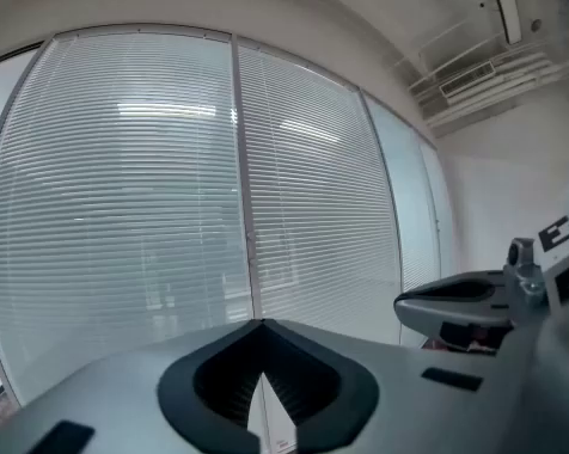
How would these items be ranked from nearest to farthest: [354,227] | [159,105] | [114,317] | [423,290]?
[423,290] < [114,317] < [159,105] < [354,227]

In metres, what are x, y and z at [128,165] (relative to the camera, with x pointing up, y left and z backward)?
(0.215, 0.512, -0.458)

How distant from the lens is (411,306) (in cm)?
13.6

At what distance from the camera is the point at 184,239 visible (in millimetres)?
527

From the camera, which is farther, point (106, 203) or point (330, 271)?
point (330, 271)

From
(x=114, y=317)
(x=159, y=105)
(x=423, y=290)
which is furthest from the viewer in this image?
(x=159, y=105)

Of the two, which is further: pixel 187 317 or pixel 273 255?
pixel 273 255

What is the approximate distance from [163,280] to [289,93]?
42.69 inches

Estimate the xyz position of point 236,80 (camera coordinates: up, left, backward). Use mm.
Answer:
(719, 215, -726)

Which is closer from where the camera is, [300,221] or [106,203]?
[106,203]

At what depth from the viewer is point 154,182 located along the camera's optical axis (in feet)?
1.644

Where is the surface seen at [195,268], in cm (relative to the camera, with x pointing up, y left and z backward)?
(-13.3, 28.7, -52.9)

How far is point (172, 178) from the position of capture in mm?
534

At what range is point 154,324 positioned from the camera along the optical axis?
1.406 feet

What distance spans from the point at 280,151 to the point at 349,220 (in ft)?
1.613

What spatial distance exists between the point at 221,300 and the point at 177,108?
29.73 inches

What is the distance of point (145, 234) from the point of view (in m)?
0.465

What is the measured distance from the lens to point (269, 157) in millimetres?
740

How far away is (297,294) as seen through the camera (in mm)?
698

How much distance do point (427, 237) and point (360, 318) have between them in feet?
3.838

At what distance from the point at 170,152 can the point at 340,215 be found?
0.792m

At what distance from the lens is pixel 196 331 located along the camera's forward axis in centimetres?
46.3

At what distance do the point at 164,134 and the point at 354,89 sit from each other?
1531mm
